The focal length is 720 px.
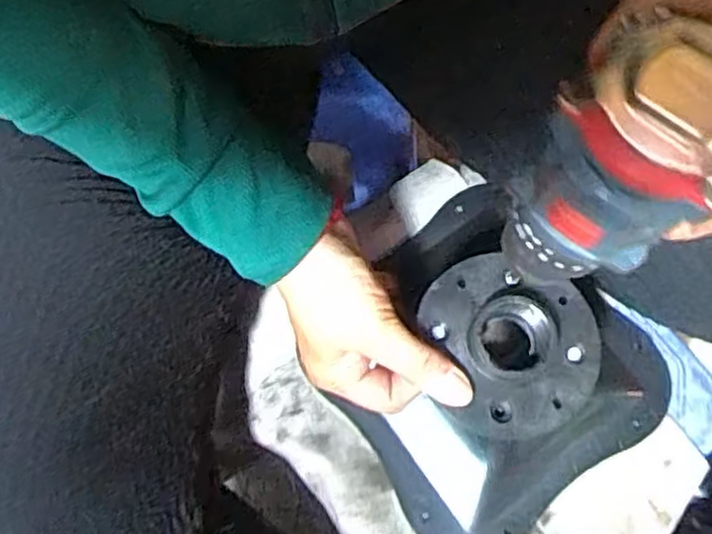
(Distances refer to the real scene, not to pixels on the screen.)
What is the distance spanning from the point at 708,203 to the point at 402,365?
0.184 metres

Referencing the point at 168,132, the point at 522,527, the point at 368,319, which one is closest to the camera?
the point at 168,132

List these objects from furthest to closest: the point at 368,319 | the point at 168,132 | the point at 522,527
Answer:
the point at 522,527, the point at 368,319, the point at 168,132

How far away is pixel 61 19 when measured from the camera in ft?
0.990

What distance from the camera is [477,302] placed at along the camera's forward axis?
1.285 feet

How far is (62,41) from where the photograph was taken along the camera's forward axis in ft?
1.001

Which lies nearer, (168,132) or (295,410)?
(168,132)

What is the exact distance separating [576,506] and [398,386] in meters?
0.139

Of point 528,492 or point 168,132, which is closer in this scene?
point 168,132

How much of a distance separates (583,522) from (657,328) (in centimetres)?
12.8

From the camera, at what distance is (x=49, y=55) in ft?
0.999

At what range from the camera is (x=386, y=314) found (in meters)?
0.365

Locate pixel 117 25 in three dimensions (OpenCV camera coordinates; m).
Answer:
(-0.106, -0.107, 0.313)

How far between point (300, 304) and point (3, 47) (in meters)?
0.180

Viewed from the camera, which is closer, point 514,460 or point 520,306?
point 520,306

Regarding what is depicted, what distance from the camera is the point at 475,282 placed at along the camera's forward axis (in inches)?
15.49

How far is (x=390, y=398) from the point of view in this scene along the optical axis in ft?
1.287

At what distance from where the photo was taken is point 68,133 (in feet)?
1.091

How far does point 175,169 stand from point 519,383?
205mm

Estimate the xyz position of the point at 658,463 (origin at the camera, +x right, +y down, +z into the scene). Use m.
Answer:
(0.182, 0.118, 0.446)

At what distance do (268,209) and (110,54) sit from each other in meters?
0.100

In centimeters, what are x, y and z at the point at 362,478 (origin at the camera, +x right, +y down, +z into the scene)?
(0.4, 12.3, 43.0)

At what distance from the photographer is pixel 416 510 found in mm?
430
